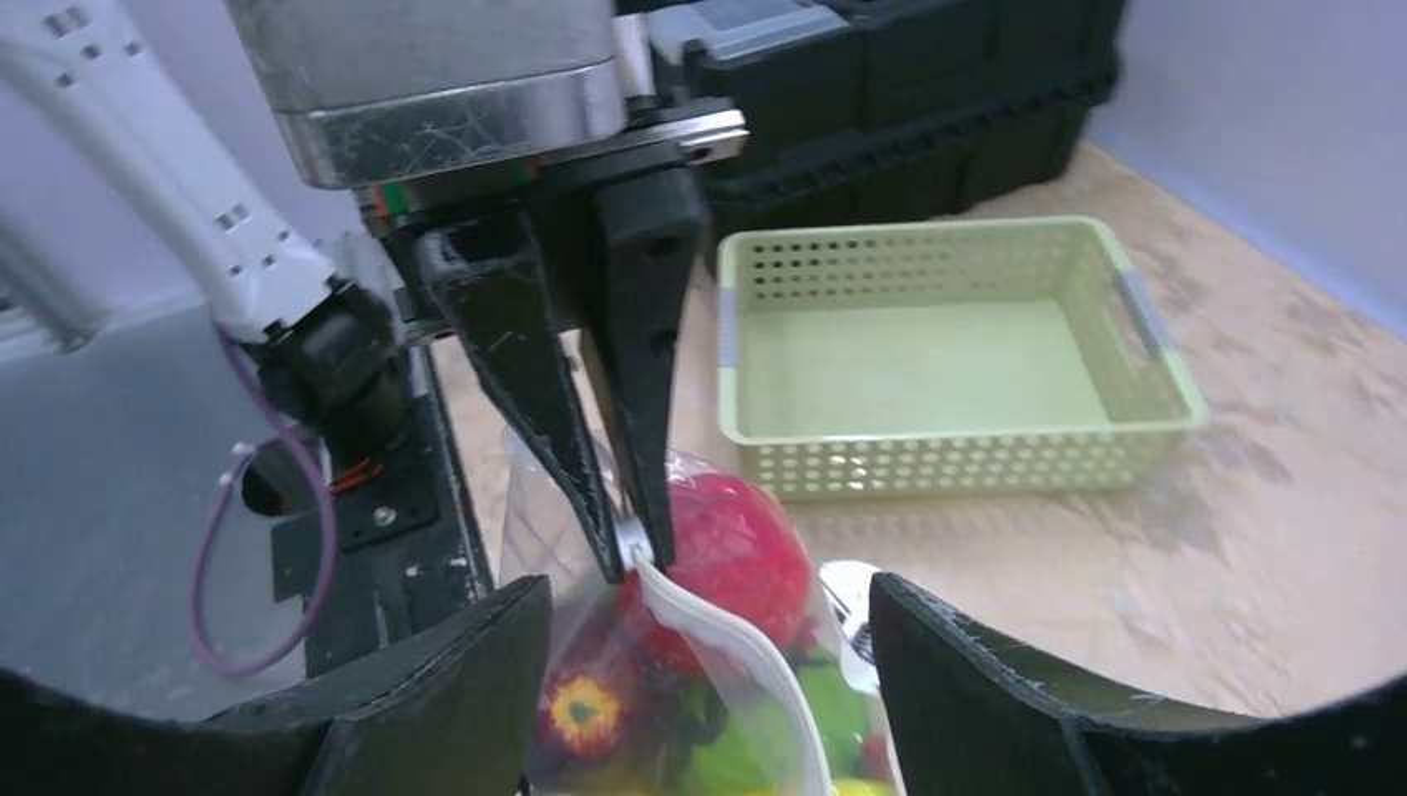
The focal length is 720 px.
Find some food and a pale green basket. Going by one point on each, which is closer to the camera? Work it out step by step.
Food: at (740, 556), depth ≈ 24.1 cm
Pale green basket: at (949, 360), depth ≈ 57.7 cm
Comparison: 24.1 < 57.7
Answer: food
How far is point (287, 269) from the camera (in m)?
0.433
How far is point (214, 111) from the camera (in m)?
0.611
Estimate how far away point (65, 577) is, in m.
0.508
